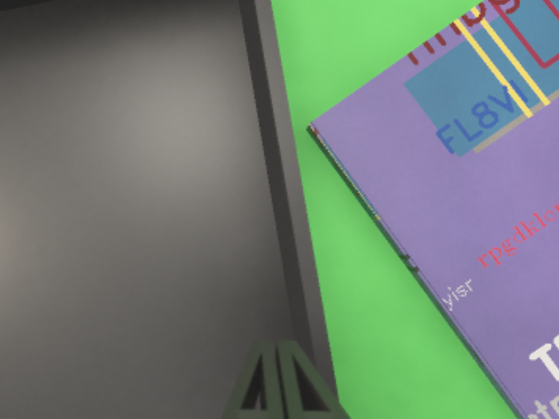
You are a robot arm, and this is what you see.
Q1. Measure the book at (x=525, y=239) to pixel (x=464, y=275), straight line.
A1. Close to 2.4 cm.

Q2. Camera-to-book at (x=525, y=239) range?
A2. Approximately 18.1 cm.

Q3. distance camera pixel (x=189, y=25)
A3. I'd estimate 18.6 cm.

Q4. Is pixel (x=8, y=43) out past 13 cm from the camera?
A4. Yes

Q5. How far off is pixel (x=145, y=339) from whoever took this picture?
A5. That's 17.7 cm.

